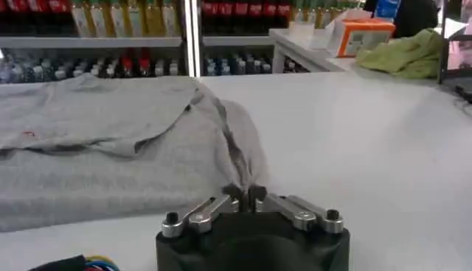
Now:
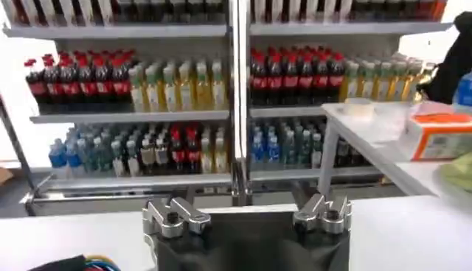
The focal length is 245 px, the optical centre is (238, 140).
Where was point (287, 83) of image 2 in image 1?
[237, 10]
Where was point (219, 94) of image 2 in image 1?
[170, 19]
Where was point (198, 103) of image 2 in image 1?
[148, 29]
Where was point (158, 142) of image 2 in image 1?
[109, 71]
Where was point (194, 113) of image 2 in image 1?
[145, 40]
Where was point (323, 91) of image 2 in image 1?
[271, 20]
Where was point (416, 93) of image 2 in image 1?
hidden
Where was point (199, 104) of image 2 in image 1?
[150, 30]
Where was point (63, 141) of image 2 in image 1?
out of view
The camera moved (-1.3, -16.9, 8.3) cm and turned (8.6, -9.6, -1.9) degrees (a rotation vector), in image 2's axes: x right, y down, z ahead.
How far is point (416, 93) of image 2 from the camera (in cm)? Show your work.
Same point in image 1: hidden, so can't triangulate
Estimated depth ≈ 115.3 cm
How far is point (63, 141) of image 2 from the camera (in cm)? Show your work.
Same point in image 1: out of view, so can't triangulate
Estimated depth ≈ 123.7 cm
